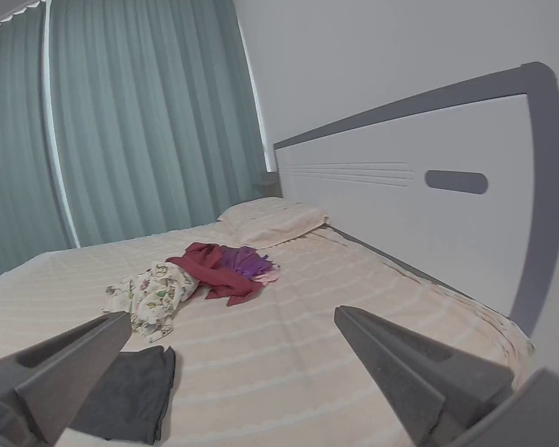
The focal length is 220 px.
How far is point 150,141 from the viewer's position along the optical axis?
1481 millimetres

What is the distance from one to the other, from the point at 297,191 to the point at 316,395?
1.10m

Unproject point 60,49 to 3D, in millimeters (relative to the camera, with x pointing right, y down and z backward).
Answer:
(-1795, -1495, -956)

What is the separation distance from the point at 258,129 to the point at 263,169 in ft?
1.11

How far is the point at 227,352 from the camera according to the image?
42.4 cm

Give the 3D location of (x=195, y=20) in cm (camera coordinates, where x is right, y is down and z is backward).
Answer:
(-61.5, -171.9, -134.7)

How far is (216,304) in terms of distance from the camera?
23.49 inches

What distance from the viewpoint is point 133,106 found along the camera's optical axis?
1.36 meters

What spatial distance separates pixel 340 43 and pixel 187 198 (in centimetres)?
150.7

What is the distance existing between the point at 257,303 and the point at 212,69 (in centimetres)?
179.3

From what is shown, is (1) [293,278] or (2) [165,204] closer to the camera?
(1) [293,278]

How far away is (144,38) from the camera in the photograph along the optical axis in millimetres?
1236

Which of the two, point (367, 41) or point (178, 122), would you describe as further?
point (178, 122)

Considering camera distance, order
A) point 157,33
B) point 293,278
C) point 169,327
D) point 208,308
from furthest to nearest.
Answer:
point 157,33, point 293,278, point 208,308, point 169,327

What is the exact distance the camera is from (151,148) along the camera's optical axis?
1495 millimetres

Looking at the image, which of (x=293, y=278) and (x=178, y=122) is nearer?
(x=293, y=278)

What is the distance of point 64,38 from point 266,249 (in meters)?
2.43

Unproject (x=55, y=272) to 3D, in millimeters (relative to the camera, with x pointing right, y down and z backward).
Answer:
(-1180, 306, -813)

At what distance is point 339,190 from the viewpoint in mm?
874

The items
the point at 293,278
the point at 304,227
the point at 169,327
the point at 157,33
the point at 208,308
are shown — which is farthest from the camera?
the point at 157,33

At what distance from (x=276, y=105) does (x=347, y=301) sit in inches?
47.69

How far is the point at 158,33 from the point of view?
4.160 ft

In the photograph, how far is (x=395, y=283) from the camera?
573 millimetres
